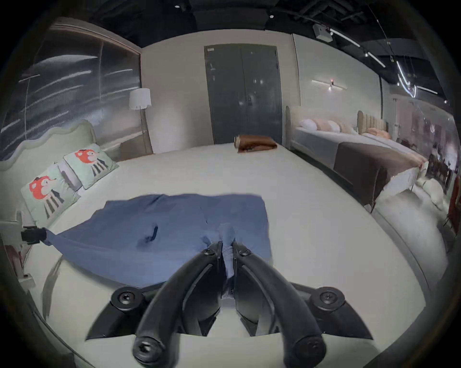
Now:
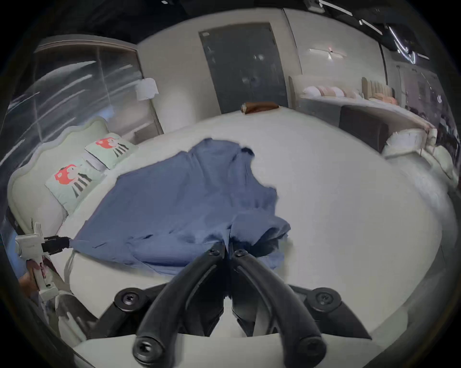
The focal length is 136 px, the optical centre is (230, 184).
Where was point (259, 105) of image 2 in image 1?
[254, 142]
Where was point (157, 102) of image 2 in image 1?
[149, 114]
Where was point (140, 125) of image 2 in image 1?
[128, 134]
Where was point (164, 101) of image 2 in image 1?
[157, 114]
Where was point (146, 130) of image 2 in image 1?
[134, 142]
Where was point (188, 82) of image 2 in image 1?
[184, 98]
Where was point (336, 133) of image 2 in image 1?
[344, 203]
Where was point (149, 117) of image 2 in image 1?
[139, 127]
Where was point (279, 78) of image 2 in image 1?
[276, 106]
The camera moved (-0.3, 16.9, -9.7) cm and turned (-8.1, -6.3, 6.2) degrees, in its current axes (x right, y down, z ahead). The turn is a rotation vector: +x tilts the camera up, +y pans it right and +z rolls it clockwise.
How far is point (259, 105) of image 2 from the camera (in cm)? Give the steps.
Same point in image 1: (254, 142)
Lens distortion: too large to triangulate
Depth by eye ≈ 88.0 cm
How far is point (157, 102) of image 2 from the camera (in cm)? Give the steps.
Same point in image 1: (149, 114)
Lens distortion: too large to triangulate
Depth by eye ≈ 229.4 cm
